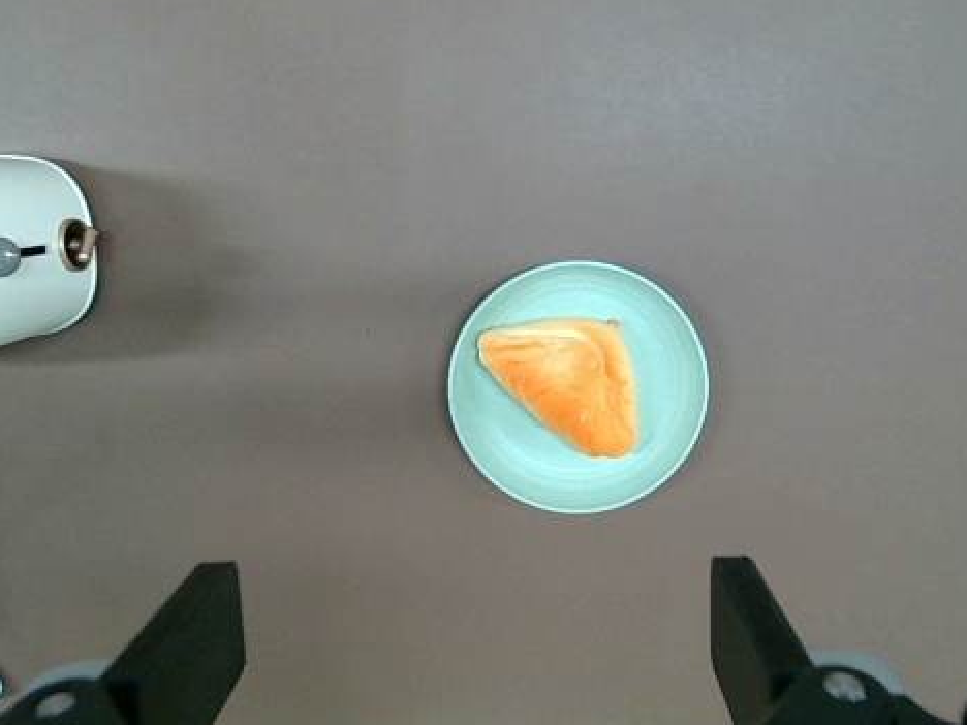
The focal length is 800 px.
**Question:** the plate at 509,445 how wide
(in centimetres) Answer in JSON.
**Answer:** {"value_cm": 19.9}

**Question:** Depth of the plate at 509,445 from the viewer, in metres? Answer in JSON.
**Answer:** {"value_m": 0.626}

